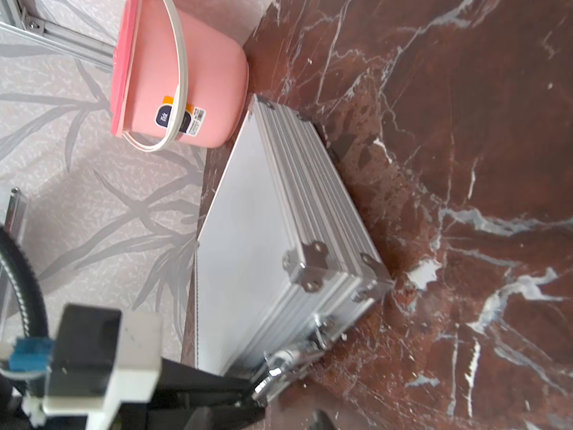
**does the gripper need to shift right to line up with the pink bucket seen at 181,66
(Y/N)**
N

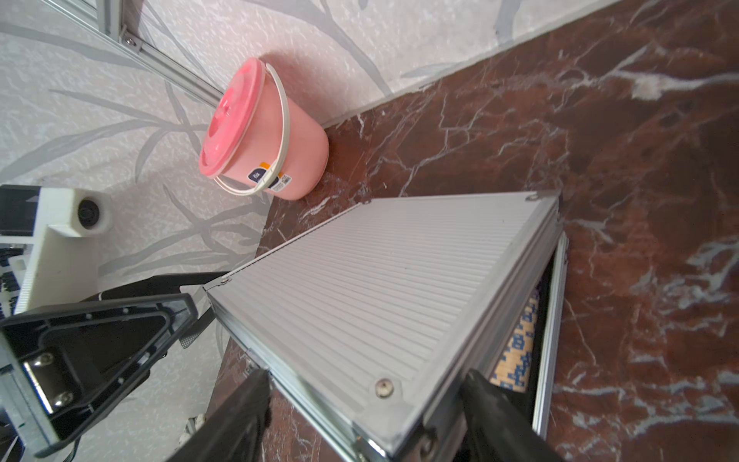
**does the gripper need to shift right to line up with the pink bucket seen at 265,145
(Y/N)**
N

